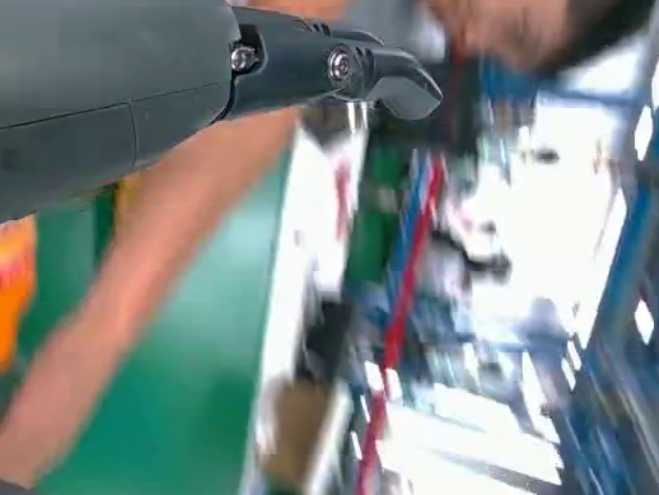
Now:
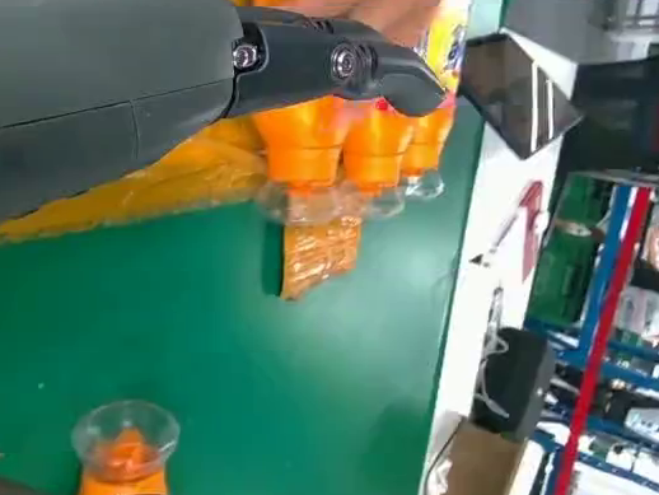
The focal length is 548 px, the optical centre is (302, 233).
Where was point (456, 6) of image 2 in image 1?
hidden
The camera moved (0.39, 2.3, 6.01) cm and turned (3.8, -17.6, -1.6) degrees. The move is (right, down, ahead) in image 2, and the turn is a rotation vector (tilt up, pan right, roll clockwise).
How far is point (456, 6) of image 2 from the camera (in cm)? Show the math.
Same point in image 1: hidden, so can't triangulate
Depth ≈ 42.4 cm
